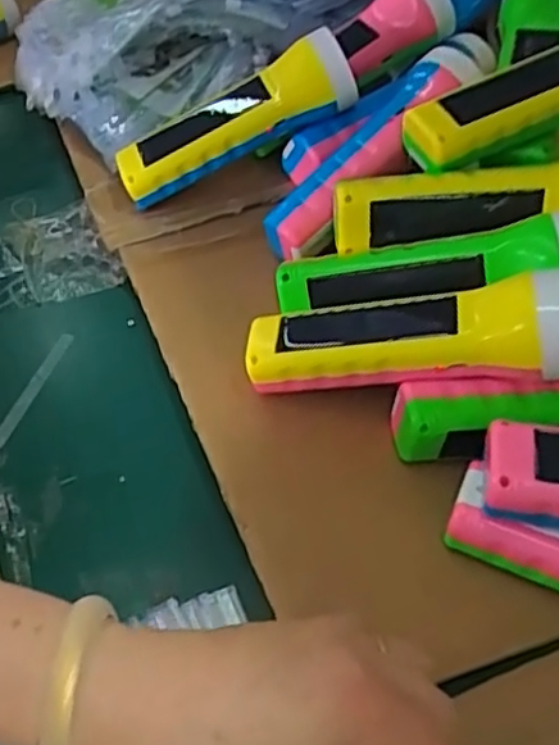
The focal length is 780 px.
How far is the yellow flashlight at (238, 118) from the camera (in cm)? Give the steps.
Endpoints: (119, 178), (348, 62)
Physical span ≈ 17.0 cm
Apparent span = √((348 − 119)² + (178 − 62)²) = 257 px
Depth = focal length × physical span / apparent span = 780 × 17.0 / 257 = 51.6 cm
